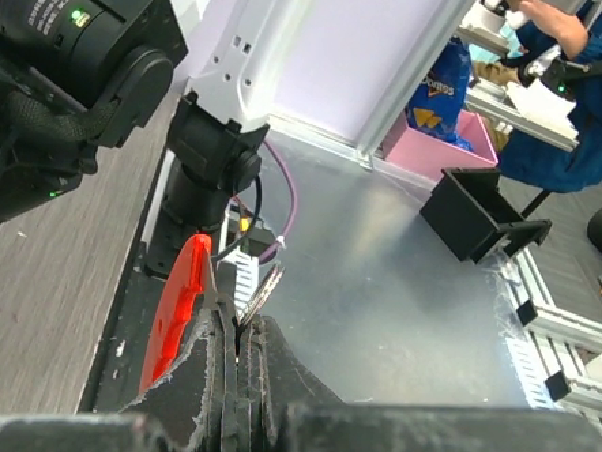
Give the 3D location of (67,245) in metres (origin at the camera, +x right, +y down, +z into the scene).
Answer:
(-0.218, 0.018, 0.480)

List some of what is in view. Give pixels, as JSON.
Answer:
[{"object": "metal ring", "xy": [263, 292]}]

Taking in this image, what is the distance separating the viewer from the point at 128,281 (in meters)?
0.485

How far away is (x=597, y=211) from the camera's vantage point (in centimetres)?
344.8

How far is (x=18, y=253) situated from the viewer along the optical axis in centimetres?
44.9

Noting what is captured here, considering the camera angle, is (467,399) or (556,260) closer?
(467,399)

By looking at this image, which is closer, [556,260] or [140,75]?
[140,75]

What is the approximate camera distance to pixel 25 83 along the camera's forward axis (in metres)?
0.238

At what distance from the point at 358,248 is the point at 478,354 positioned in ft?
0.623

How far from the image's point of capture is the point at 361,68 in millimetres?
803

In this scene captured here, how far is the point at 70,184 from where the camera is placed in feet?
0.902

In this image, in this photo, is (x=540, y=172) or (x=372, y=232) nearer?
(x=372, y=232)

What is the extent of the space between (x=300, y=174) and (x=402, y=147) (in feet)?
0.673

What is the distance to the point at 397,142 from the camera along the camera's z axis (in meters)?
0.865

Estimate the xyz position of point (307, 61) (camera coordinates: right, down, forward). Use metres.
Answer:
(0.007, -0.236, 0.792)

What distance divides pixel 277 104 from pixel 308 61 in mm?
79

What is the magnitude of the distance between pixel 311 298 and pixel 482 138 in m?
0.523

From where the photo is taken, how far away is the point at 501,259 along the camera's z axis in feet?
2.695
